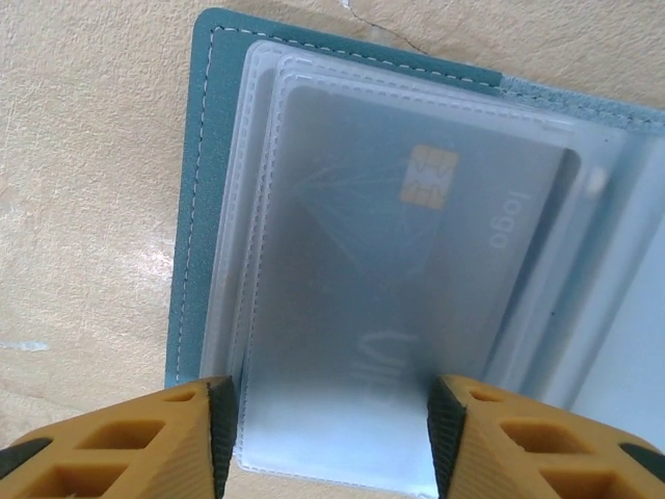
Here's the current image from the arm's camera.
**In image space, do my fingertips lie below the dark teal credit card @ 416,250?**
Yes.

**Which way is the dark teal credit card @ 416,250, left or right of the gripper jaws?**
Easy: right.

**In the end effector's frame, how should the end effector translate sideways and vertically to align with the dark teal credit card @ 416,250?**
Move 17 mm right and 34 mm up.

